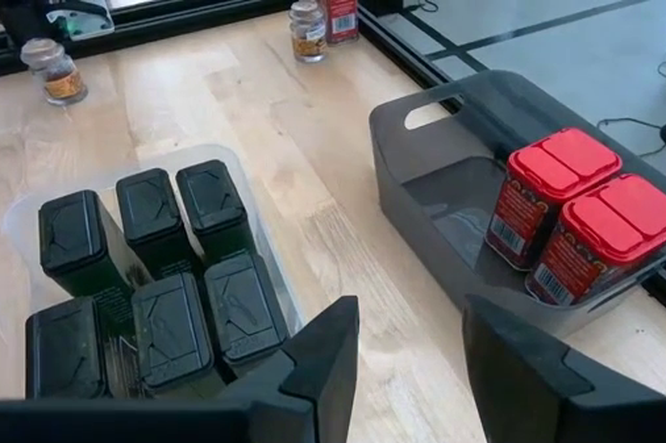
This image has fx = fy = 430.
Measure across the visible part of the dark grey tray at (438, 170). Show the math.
True span ~ 16.5 cm
Edges: (451, 297), (577, 116)
Span in the image = sqrt((577 - 451)**2 + (297 - 116)**2) = 221 px
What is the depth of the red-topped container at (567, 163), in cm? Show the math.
True span ~ 9.9 cm
Edges: (490, 244), (588, 136)
Span in the image = sqrt((588 - 490)**2 + (244 - 136)**2) = 146 px
Depth = focal length * true span / span in the image = 430 * 9.9 / 146 = 29.2 cm
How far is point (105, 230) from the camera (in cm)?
23.9
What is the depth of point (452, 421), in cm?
25.2
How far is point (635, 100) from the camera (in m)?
1.989
